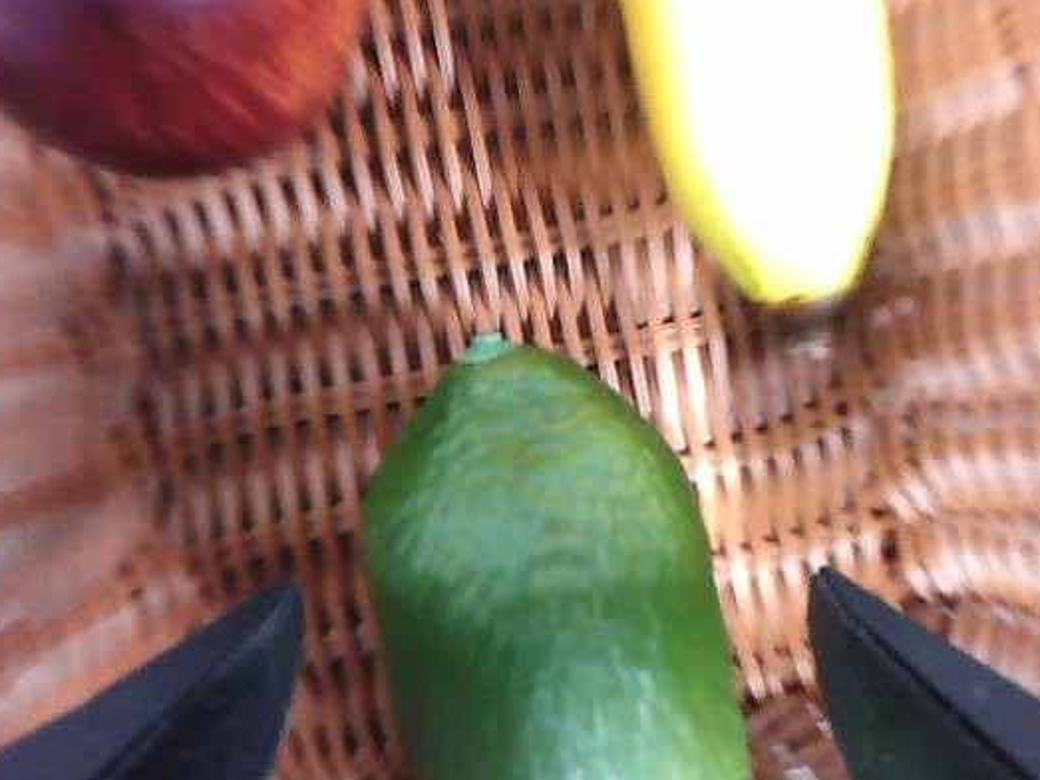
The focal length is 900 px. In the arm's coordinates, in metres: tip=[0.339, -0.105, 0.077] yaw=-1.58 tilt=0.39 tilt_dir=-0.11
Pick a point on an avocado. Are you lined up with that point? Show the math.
Avocado: pixel (555, 621)
Where the gripper would land: (566, 598)
Offset right in the image ≈ -0.002 m
Offset up in the image ≈ -0.002 m
Image right, in the arm's axes = (cos(yaw), sin(yaw)) = (cos(-1.58), sin(-1.58)) = (-0.009, -1.000)
Image up, in the arm's axes = (-sin(yaw), cos(yaw)) = (1.000, -0.009)
Move = offset right × image right + offset up × image up = -0.002 × (-0.009, -1.000) + (-0.002) × (1.000, -0.009) = (-0.002, 0.002) m
Target = tip + move = (0.339, -0.105) + (-0.002, 0.002) = (0.337, -0.103) m
Length of the move = √((-0.002)² + 0.002²) = 0.003 m
Lined up (within 0.02 m)? 0.003 < 0.02, so yes
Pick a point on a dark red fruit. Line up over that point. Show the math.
Dark red fruit: pixel (130, 22)
Where the gripper would land: (566, 598)
Offset right in the image ≈ -0.054 m
Offset up in the image ≈ 0.074 m
Image right, in the arm's axes = (cos(yaw), sin(yaw)) = (cos(-1.58), sin(-1.58)) = (-0.009, -1.000)
Image up, in the arm's axes = (-sin(yaw), cos(yaw)) = (1.000, -0.009)
Move = offset right × image right + offset up × image up = -0.054 × (-0.009, -1.000) + 0.074 × (1.000, -0.009) = (0.074, 0.053) m
Target = tip + move = (0.339, -0.105) + (0.074, 0.053) = (0.413, -0.052) m
Length of the move = √(0.074² + 0.053²) = 0.091 m
Lined up before the move (within 0.02 m)? 0.091 ≥ 0.02, so no
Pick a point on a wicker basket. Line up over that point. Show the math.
Wicker basket: pixel (508, 201)
Where the gripper would land: (566, 598)
Offset right in the image ≈ -0.009 m
Offset up in the image ≈ 0.065 m
Image right, in the arm's axes = (cos(yaw), sin(yaw)) = (cos(-1.58), sin(-1.58)) = (-0.009, -1.000)
Image up, in the arm's axes = (-sin(yaw), cos(yaw)) = (1.000, -0.009)
Move = offset right × image right + offset up × image up = -0.009 × (-0.009, -1.000) + 0.065 × (1.000, -0.009) = (0.065, 0.008) m
Target = tip + move = (0.339, -0.105) + (0.065, 0.008) = (0.404, -0.097) m
Length of the move = √(0.065² + 0.008²) = 0.065 m
Lined up before the move (within 0.02 m)? 0.065 ≥ 0.02, so no
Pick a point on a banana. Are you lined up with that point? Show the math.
Banana: pixel (754, 82)
Where the gripper would land: (566, 598)
Offset right in the image ≈ 0.029 m
Offset up in the image ≈ 0.074 m
Image right, in the arm's axes = (cos(yaw), sin(yaw)) = (cos(-1.58), sin(-1.58)) = (-0.009, -1.000)
Image up, in the arm's axes = (-sin(yaw), cos(yaw)) = (1.000, -0.009)
Move = offset right × image right + offset up × image up = 0.029 × (-0.009, -1.000) + 0.074 × (1.000, -0.009) = (0.074, -0.030) m
Target = tip + move = (0.339, -0.105) + (0.074, -0.030) = (0.413, -0.135) m
Length of the move = √(0.074² + (-0.030)²) = 0.080 m
Lined up (within 0.02 m)? 0.080 ≥ 0.02, so no
